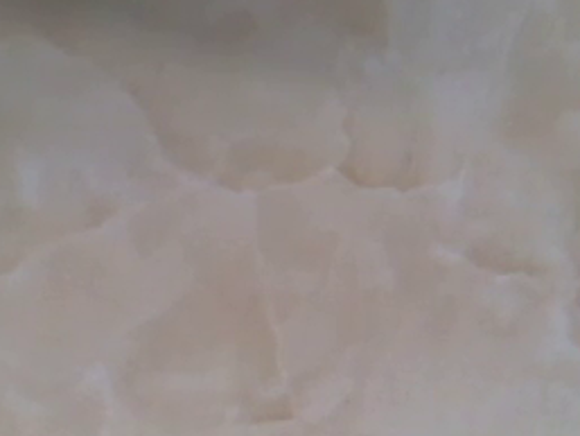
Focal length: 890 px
1. Taking depth into account, what's the distance between the spot at (57, 376) and the spot at (229, 256)? (in millimetres) Just the number.
34
2. Which is at less depth: the spot at (57, 376) or the spot at (242, 421)?
spot at (57, 376)
3. Compute the depth of the spot at (208, 371) in camera coordinates. (in millimetres) Just the number.
147
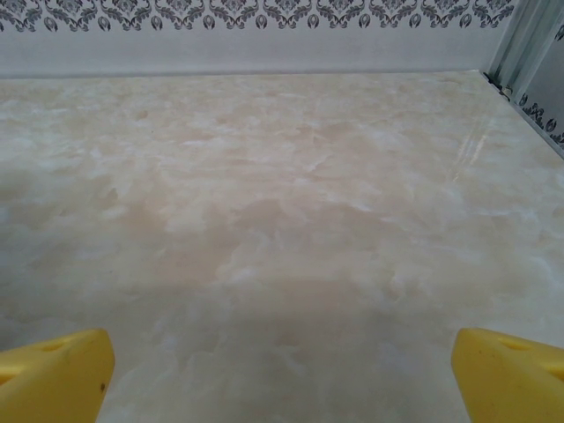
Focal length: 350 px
4. Taking depth into account, what's the distance between the spot at (312, 71) and the spot at (329, 259)? (in millimetres) Just the number.
288
5. Which is at less depth: the spot at (312, 71) or the spot at (153, 253)?
spot at (153, 253)
6. Compute the depth of the spot at (388, 407) in camera coordinates. (in millimetres) Just the number.
160
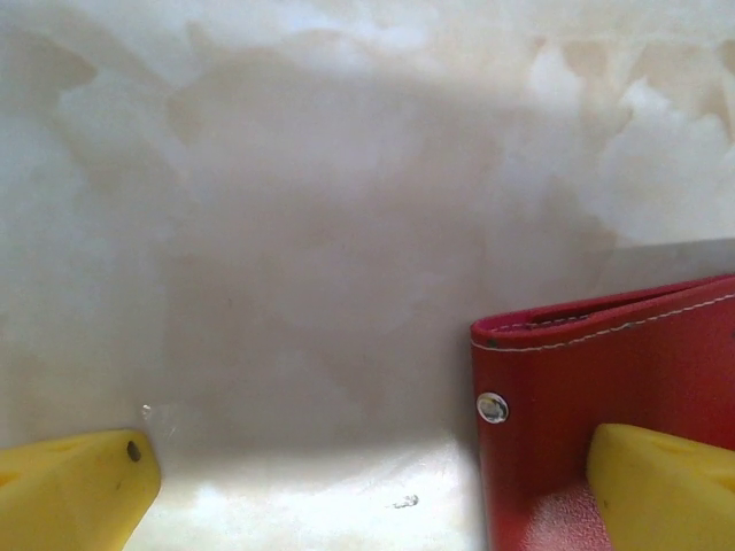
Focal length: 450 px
7. Taking depth into account, what's the distance between the spot at (712, 92) and the spot at (330, 170)? (in millimetres) Just the number.
81
8. Compute the depth of the spot at (201, 449) in camera coordinates. (in millimetres) Just the number.
90
